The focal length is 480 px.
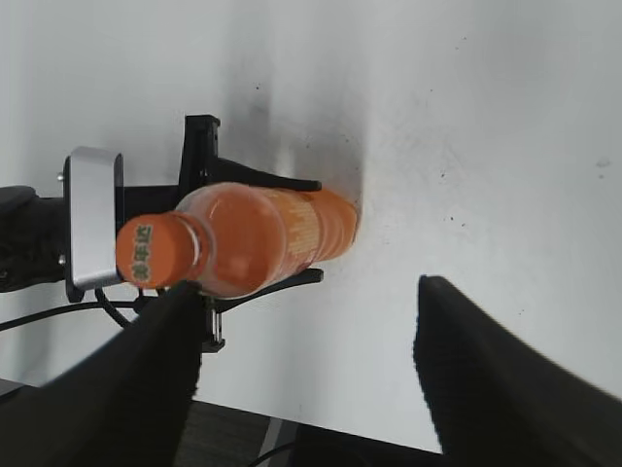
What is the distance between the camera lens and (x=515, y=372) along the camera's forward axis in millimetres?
77

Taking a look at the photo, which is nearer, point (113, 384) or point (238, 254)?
point (113, 384)

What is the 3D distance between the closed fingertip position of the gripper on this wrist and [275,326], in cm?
32.3

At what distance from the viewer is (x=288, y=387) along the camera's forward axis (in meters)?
0.43

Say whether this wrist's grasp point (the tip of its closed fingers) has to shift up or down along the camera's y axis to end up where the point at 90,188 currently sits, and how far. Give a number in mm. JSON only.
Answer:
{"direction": "up", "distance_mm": 39}

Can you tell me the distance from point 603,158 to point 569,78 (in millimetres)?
62

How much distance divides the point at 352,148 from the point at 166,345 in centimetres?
32.0

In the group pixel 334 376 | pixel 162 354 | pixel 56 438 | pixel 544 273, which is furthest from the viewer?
pixel 334 376

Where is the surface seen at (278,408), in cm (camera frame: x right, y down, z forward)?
(-3.2, 17.6, 43.8)

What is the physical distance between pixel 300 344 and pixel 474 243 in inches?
6.86

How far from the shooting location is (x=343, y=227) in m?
0.36

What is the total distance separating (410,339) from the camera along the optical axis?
395 mm

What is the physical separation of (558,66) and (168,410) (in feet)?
1.16

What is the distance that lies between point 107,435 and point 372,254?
1.116 ft

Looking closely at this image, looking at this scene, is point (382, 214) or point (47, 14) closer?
point (382, 214)

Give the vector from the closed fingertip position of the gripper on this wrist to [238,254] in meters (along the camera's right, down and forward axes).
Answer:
(-0.032, -0.008, 0.090)

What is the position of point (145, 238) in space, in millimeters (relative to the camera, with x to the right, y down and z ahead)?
(-63, 9, 180)

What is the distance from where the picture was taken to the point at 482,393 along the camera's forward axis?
0.265 ft

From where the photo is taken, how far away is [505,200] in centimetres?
36.4

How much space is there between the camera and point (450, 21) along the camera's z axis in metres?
0.37

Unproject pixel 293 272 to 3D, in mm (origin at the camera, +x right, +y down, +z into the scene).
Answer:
(-12, 32, 270)

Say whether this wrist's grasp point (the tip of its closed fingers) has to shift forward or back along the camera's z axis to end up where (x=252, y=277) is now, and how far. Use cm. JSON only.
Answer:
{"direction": "forward", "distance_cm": 10.0}

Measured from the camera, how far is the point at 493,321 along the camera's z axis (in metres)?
0.09

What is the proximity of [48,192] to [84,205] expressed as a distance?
0.31 m

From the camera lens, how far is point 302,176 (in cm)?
41.4

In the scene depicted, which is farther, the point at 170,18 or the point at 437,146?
the point at 170,18

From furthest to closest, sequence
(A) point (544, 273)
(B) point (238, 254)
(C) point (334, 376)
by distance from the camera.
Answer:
1. (C) point (334, 376)
2. (A) point (544, 273)
3. (B) point (238, 254)
